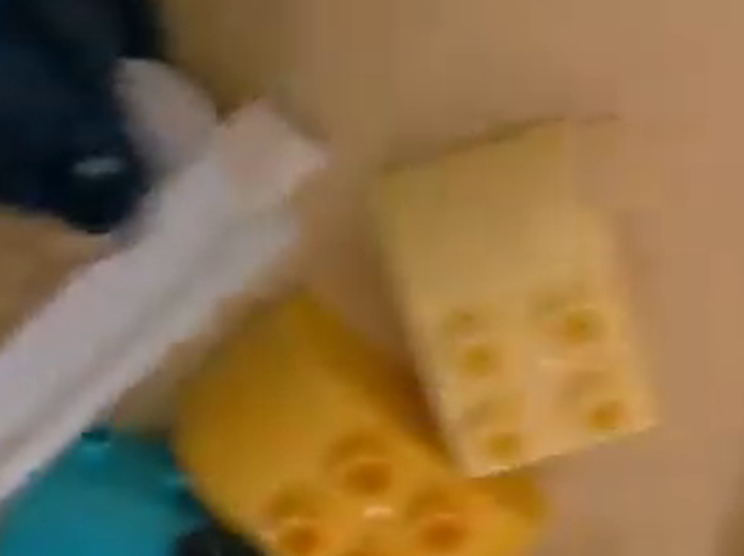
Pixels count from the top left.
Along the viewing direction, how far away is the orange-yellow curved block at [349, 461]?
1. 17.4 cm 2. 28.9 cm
1. 17.4 cm
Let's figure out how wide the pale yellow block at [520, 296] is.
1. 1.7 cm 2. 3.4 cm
2. 3.4 cm
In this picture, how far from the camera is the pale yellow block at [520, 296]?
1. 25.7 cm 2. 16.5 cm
2. 16.5 cm
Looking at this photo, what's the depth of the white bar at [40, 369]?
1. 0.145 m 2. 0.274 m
1. 0.145 m
